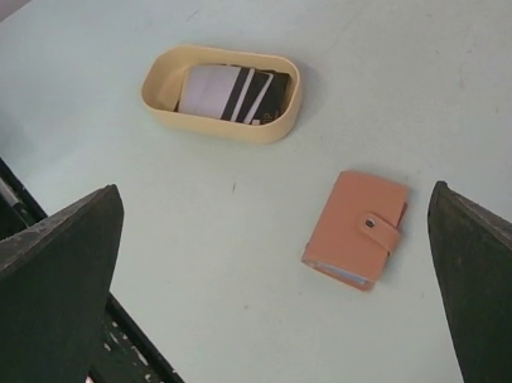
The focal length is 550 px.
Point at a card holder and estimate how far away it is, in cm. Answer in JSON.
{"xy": [354, 240], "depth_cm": 52.9}
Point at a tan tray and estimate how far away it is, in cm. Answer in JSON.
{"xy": [162, 88], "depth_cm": 67.4}
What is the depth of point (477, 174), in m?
0.565
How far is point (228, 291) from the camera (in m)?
0.542
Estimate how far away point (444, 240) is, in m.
0.134
